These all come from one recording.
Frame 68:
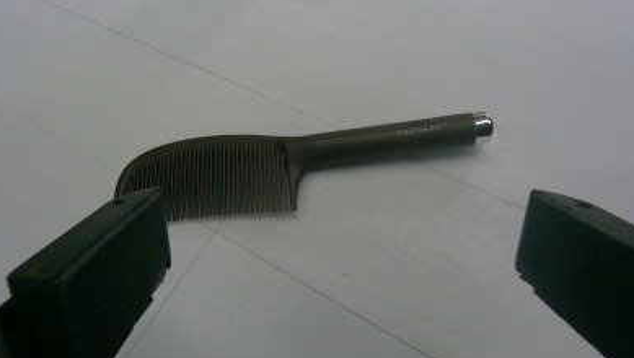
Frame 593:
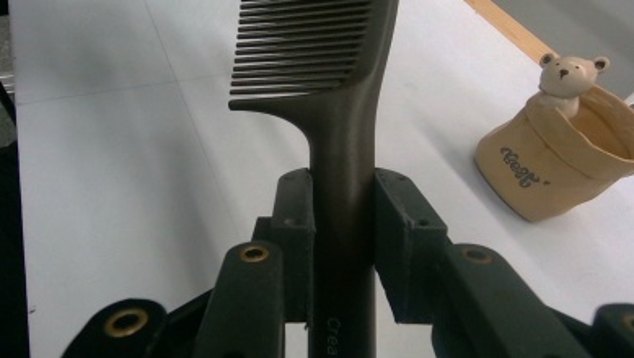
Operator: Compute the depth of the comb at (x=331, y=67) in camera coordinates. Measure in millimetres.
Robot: 89 mm
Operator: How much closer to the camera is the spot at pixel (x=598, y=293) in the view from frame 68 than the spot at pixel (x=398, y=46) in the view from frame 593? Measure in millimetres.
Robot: 304 mm
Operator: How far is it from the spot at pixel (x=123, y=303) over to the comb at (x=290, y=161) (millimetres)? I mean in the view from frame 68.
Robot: 139 mm
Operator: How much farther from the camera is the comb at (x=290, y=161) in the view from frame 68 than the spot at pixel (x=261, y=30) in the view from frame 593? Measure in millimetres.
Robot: 109 mm
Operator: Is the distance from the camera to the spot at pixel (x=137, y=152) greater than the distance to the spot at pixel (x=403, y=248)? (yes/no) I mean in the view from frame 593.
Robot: Yes
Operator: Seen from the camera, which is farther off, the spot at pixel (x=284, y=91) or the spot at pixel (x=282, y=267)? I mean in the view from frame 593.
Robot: The spot at pixel (x=284, y=91)
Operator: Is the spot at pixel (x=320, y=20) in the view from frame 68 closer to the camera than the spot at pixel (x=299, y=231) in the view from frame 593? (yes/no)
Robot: No
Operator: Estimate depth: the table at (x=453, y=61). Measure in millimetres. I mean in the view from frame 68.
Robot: 244 mm
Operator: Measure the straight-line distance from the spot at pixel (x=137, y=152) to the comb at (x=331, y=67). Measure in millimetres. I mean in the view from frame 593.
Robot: 191 mm
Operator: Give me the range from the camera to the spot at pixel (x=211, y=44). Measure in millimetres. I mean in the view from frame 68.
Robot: 262 mm
